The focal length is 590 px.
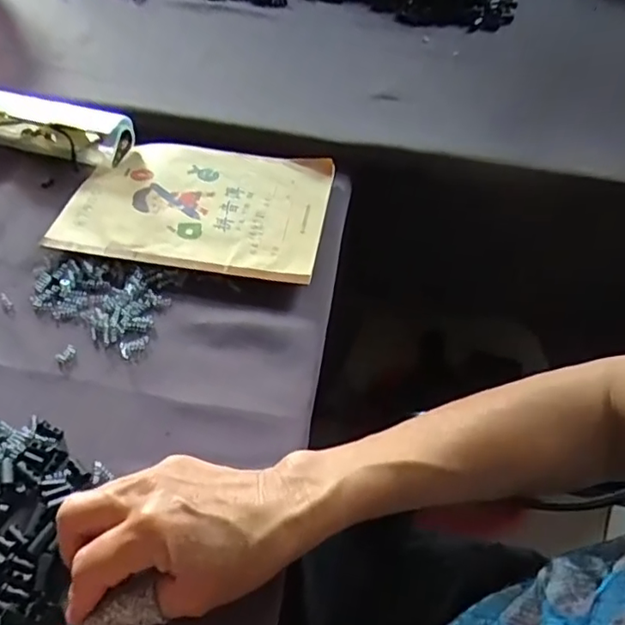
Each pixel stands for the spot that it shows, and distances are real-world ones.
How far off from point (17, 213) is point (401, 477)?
377 mm

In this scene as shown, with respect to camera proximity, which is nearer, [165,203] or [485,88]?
[165,203]

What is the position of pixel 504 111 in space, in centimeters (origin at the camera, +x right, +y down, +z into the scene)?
(28.8, -30.2, 88.9)

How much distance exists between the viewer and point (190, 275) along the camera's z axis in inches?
17.76

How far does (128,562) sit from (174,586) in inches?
1.03

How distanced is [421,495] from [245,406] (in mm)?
126

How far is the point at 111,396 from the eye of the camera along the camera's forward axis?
391mm

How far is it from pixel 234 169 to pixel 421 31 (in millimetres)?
329

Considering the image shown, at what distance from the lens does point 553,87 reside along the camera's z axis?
904mm

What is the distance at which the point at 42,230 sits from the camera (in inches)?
18.65

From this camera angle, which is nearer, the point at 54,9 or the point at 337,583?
the point at 337,583

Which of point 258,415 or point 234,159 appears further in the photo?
point 234,159

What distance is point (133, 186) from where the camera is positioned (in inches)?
19.85

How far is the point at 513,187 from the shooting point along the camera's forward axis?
540 millimetres

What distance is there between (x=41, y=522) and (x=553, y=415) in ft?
0.96

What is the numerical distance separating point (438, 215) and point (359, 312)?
214mm

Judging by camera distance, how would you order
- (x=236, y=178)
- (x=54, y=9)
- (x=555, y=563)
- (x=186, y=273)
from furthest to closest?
(x=54, y=9) → (x=236, y=178) → (x=186, y=273) → (x=555, y=563)

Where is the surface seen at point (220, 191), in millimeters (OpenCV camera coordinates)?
(-79, -104, 505)

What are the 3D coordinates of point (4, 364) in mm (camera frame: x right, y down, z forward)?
(-209, 35, 402)

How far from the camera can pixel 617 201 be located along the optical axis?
546mm

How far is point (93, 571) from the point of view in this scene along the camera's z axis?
0.27 meters

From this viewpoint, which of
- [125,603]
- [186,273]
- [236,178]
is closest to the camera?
[125,603]

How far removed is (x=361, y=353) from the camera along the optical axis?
2.746 feet
